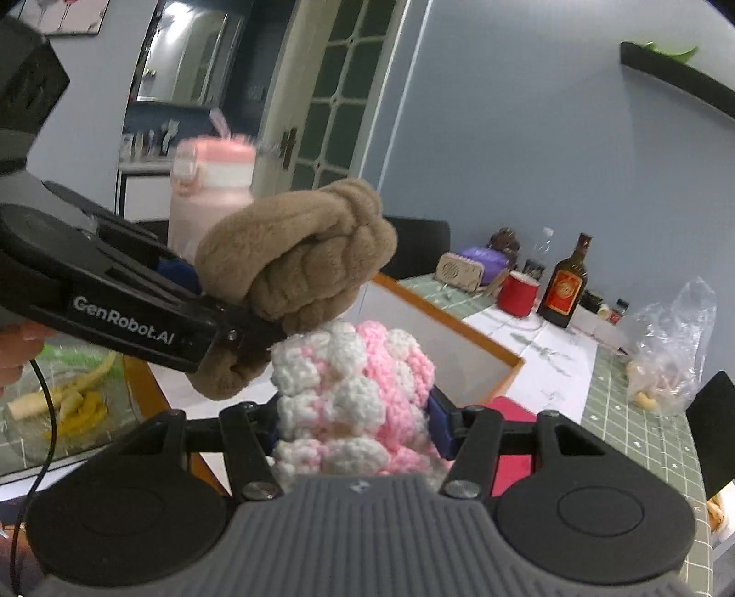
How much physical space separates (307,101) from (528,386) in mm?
1728

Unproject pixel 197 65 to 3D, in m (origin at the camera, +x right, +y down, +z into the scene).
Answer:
(-1.125, -1.626, 1.648)

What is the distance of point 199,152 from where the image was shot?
222mm

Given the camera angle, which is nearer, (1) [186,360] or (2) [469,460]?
(2) [469,460]

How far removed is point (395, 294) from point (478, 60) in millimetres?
1047

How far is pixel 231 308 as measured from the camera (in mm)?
123

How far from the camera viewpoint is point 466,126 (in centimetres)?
100.3

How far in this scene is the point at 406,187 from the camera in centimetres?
119.7

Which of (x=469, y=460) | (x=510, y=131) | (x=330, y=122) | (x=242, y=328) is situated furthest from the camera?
(x=330, y=122)

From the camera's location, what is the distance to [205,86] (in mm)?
1748

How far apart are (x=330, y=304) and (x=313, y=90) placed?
5.968ft

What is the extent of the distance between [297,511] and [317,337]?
8.3 centimetres

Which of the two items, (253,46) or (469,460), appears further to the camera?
(253,46)

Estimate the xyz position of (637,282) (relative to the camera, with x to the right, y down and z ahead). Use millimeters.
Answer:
(792, -77, 767)

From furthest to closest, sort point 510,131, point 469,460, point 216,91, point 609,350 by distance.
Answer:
1. point 216,91
2. point 510,131
3. point 609,350
4. point 469,460

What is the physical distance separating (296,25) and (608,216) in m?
1.721

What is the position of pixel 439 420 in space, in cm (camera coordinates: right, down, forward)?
(2.3, 3.5, 10.1)

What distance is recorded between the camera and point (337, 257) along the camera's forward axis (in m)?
0.127

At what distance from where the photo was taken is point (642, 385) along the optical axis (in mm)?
502

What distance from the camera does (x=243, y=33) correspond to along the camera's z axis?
160.4 cm

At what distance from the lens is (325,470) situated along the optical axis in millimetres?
92

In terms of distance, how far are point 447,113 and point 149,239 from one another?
1.154 m

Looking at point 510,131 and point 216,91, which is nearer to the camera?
point 510,131
